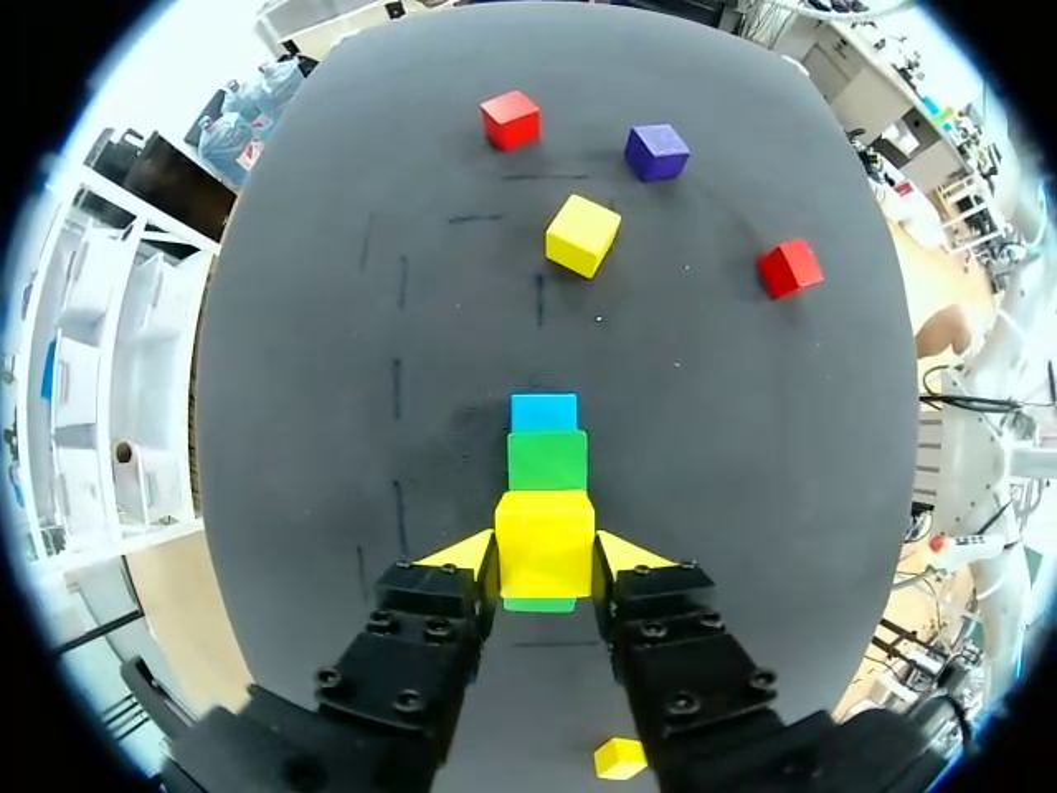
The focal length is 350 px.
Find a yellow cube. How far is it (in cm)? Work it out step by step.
Position in the image: (547, 544)
Endpoints: (497, 544), (592, 544)
Size in pixels = 592 − 497 = 95 px
Actual size ≈ 2.9 cm
Distance from the camera = focal length × actual size / size in pixels = 350 × 2.9 / 95 = 10.7 cm
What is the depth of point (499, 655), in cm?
18.2
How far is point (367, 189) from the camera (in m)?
0.195
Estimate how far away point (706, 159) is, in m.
0.198
